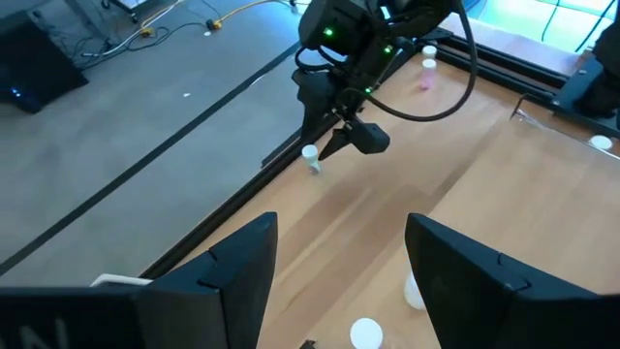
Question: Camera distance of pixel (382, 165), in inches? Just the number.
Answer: 23

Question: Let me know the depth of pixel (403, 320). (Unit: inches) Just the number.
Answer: 12

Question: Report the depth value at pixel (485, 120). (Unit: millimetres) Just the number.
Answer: 610

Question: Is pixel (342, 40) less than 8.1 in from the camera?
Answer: no

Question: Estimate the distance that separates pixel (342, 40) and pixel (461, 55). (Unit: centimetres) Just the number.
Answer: 44

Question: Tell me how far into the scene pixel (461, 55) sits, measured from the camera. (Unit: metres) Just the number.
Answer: 0.70

